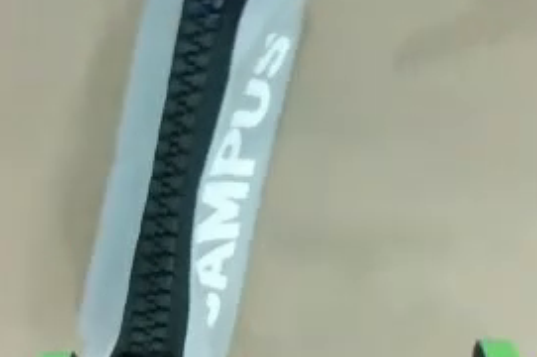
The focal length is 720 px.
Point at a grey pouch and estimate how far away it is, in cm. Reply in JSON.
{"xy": [195, 145], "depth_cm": 27.1}
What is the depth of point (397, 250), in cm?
37.5
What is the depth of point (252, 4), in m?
0.283
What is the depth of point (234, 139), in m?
0.323
